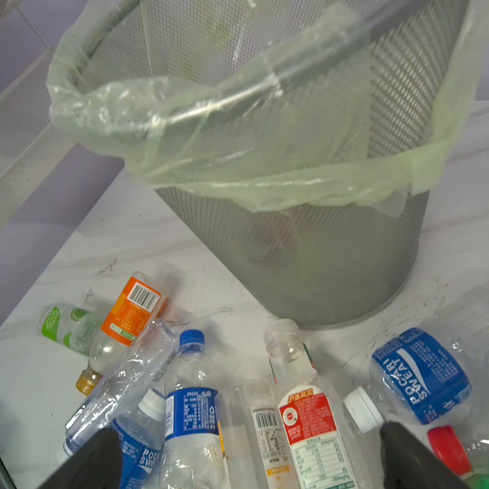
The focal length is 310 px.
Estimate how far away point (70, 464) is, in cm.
7.7
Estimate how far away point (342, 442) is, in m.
0.239
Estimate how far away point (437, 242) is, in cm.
34.9
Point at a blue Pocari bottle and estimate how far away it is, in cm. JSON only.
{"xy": [440, 363], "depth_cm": 23.8}
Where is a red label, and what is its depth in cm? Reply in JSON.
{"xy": [307, 416], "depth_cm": 25.4}
